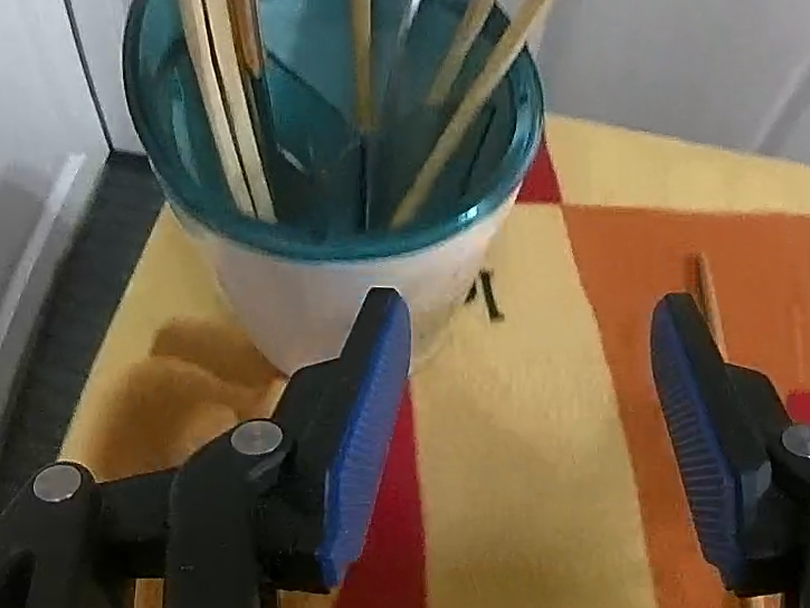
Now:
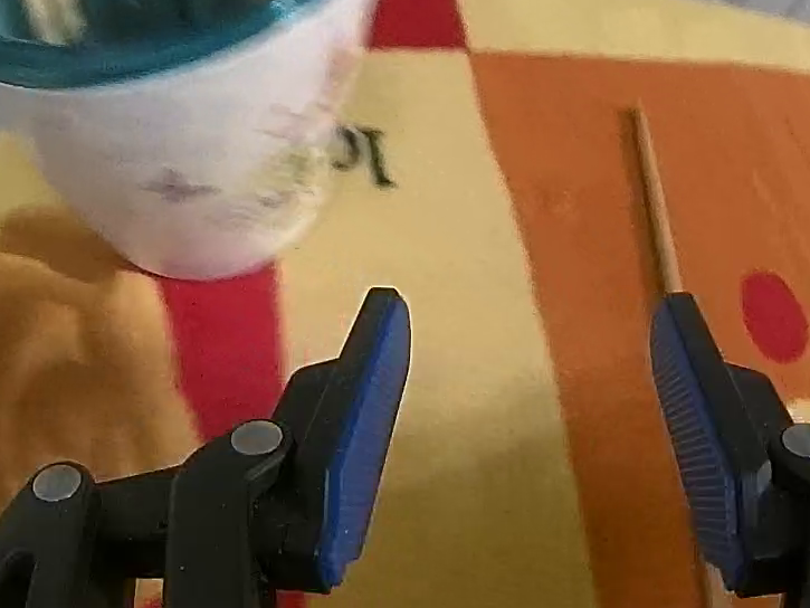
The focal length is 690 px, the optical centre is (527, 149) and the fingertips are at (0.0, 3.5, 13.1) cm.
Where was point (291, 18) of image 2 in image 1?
[474, 222]
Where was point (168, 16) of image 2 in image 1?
[351, 198]
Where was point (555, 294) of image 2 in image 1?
[633, 412]
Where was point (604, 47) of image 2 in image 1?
[673, 201]
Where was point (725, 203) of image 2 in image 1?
[771, 335]
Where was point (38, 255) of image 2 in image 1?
[200, 362]
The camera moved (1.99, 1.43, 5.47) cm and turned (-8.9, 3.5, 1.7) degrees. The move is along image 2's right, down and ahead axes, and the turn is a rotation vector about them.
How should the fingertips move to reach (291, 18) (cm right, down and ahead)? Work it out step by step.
Same point in image 1: (474, 222)
Lens distortion: too large to triangulate
Depth ≈ 11.9 cm
Right of the camera ≈ -4.3 cm
Down from the camera ≈ -2.4 cm
Offset = (right, down, depth) − fingertips = (-4.3, -2.4, 11.9) − (0.0, 3.5, 13.1) = (-4.3, -5.9, -1.2) cm
Is that point where the fingertips would close? no
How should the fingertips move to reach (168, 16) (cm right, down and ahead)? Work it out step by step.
Same point in image 1: (351, 198)
Lens distortion: too large to triangulate
Depth ≈ 17.5 cm
Right of the camera ≈ -10.2 cm
Down from the camera ≈ -3.8 cm
Offset = (right, down, depth) − fingertips = (-10.2, -3.8, 17.5) − (0.0, 3.5, 13.1) = (-10.2, -7.3, 4.4) cm
Is that point where the fingertips would close? no
